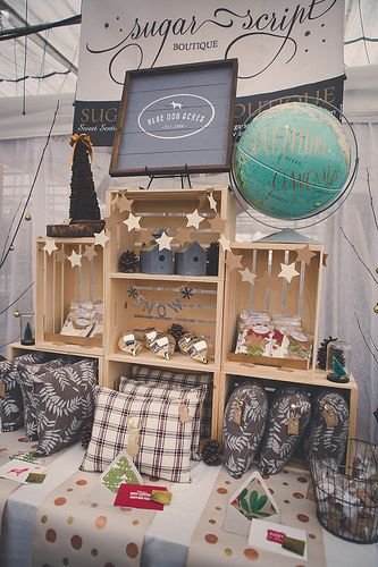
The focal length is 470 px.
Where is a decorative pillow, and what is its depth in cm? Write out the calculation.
Pixel: (142, 434)
Edges: (93, 424), (190, 445)
Span in pixels = sqrt((190 - 93)^2 + (445 - 424)^2) = 99 px
Physical span ≈ 30.1 cm
Depth = focal length * physical span / span in pixels = 470 * 30.1 / 99 = 142.9 cm
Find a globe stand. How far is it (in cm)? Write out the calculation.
Pixel: (286, 237)
Edges: (254, 240), (318, 243)
Span in pixels = sqrt((318 - 254)^2 + (243 - 240)^2) = 64 px
Physical span ≈ 19.9 cm
Depth = focal length * physical span / span in pixels = 470 * 19.9 / 64 = 146.1 cm
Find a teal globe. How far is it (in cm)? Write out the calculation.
Pixel: (292, 161)
Edges: (249, 203), (335, 118)
Span in pixels = sqrt((335 - 249)^2 + (203 - 118)^2) = 121 px
Physical span ≈ 32.7 cm
Depth = focal length * physical span / span in pixels = 470 * 32.7 / 121 = 127.0 cm
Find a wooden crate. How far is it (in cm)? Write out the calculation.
Pixel: (286, 380)
Edges: (219, 380), (357, 404)
Span in pixels = sqrt((357 - 219)^2 + (404 - 380)^2) = 140 px
Physical span ≈ 43.9 cm
Depth = focal length * physical span / span in pixels = 470 * 43.9 / 140 = 147.4 cm
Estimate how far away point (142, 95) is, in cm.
158.5
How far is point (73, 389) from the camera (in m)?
1.52
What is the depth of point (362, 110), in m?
1.82
